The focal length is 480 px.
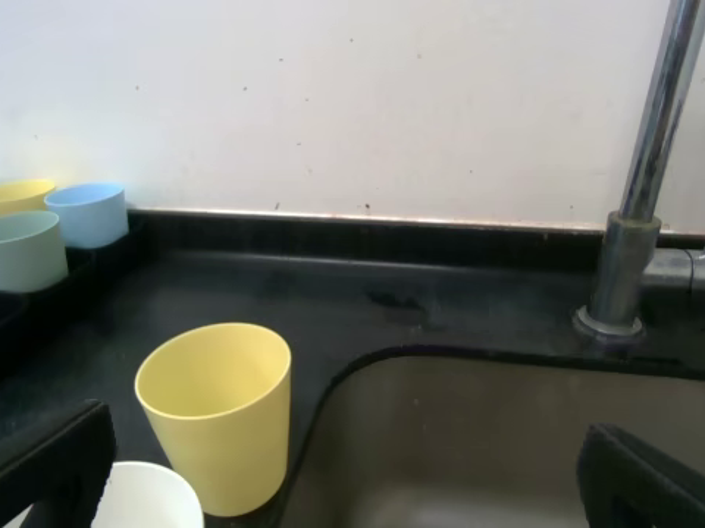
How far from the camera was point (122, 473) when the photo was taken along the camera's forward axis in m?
0.183

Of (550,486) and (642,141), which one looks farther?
(642,141)

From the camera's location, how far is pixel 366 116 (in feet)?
1.556

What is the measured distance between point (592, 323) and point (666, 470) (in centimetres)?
36.2

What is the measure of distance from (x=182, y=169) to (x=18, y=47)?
0.690 ft

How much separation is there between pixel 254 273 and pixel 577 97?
0.357m

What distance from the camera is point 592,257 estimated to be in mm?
482

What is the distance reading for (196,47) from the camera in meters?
0.473

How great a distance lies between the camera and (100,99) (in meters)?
0.515

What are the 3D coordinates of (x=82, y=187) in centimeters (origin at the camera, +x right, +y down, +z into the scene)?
(-30.0, -8.6, 52.8)

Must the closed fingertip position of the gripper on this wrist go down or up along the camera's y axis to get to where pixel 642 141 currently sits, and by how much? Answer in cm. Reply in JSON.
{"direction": "up", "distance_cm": 12.5}

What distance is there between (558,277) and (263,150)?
33.1 centimetres

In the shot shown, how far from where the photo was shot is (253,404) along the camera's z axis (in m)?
0.222

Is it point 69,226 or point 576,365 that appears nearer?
point 576,365

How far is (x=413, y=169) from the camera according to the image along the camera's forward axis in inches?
19.27

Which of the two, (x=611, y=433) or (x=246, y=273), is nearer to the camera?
(x=611, y=433)

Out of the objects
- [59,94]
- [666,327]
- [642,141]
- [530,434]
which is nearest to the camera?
[530,434]

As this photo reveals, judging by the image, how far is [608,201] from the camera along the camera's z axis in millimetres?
470

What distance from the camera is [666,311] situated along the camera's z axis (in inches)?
16.83

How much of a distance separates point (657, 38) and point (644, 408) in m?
0.303

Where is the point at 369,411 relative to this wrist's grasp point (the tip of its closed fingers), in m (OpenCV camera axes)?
(0.013, 0.067, 0.235)

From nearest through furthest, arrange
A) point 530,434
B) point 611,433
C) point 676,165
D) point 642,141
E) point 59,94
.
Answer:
point 611,433 < point 530,434 < point 642,141 < point 676,165 < point 59,94

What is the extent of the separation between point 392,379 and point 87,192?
0.400 m

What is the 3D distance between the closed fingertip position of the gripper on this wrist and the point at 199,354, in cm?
19.6

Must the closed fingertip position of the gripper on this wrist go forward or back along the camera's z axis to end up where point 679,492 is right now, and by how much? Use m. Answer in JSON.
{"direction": "back", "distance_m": 0.026}

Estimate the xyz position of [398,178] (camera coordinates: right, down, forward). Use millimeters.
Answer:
(47, -88, 496)

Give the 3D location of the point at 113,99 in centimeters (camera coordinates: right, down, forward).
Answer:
(-25.7, -17.8, 51.2)
